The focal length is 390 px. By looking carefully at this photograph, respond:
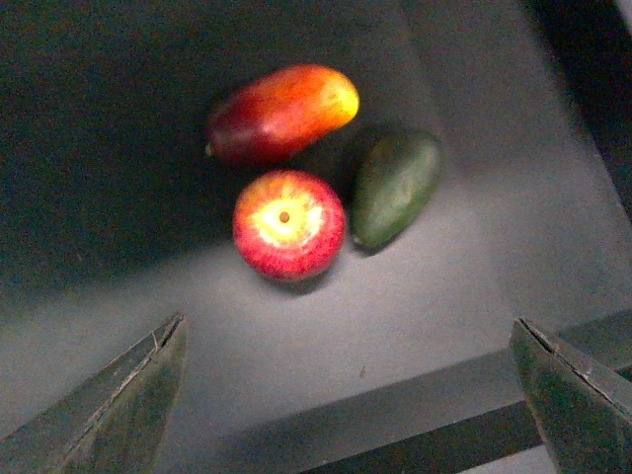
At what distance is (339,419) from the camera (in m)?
0.27

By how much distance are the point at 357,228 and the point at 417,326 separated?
84mm

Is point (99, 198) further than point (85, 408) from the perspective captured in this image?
Yes

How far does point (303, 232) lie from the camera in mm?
229

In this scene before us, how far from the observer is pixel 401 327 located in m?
0.28

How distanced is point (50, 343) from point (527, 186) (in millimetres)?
372

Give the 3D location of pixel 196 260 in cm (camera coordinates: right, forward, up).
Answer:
(-8.8, 28.8, -1.4)

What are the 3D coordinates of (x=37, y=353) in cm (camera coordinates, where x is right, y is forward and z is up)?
(-19.9, 27.8, -7.9)

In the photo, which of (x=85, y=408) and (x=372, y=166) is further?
(x=372, y=166)

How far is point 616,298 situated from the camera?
0.946 feet

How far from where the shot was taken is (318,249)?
23.3 cm

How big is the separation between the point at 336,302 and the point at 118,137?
206 millimetres

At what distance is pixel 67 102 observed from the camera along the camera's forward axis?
30.2 centimetres

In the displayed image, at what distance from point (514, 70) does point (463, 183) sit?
0.356 ft

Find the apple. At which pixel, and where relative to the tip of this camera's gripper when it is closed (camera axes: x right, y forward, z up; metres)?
(288, 225), offset (-0.024, 0.128, 0.032)

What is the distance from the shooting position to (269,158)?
0.27 metres

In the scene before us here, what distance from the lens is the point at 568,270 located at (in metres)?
0.29
